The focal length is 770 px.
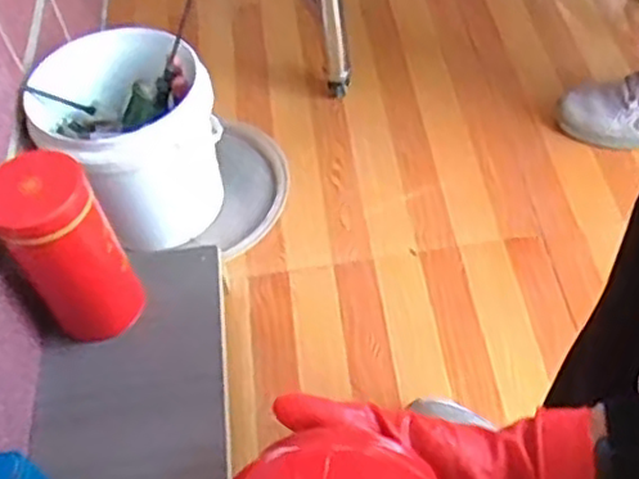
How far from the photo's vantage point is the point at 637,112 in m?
1.062

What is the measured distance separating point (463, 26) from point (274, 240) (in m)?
0.594

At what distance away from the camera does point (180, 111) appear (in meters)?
0.953

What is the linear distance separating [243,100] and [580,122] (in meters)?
0.517

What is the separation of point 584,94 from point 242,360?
2.048 feet

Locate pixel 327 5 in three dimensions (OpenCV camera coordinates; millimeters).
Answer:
(11, -323, 1082)

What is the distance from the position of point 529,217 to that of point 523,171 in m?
0.091

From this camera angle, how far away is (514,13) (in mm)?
1377

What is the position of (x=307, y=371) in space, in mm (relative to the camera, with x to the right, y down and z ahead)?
(-14, 157, 904)

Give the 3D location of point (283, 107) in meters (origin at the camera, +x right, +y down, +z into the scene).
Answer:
(-0.055, -0.203, 1.199)

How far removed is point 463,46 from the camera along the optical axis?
131.8 centimetres

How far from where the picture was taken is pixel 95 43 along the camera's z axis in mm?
1064

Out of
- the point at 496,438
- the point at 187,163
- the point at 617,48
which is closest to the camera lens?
the point at 496,438

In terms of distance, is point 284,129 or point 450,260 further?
point 284,129

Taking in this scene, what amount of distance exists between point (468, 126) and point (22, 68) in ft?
2.018

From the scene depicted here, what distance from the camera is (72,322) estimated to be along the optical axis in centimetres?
85.2

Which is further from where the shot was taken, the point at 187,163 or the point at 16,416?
the point at 187,163

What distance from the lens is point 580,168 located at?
107.8cm

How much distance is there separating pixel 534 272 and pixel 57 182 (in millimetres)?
570

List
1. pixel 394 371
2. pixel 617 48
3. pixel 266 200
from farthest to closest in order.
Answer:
pixel 617 48, pixel 266 200, pixel 394 371

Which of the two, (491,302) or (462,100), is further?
(462,100)

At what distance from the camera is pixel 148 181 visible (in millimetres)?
943

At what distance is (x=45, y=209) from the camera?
29.91 inches
